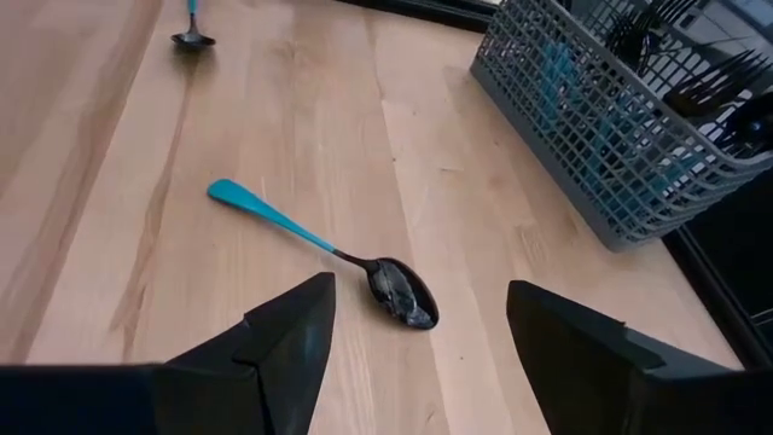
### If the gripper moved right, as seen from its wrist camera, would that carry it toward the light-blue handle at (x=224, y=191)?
No.

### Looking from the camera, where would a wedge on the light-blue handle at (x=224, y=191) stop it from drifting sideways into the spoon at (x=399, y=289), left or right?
Right.

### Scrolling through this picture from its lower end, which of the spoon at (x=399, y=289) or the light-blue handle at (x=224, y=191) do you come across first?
The spoon.

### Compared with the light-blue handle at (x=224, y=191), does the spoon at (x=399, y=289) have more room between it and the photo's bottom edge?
No.

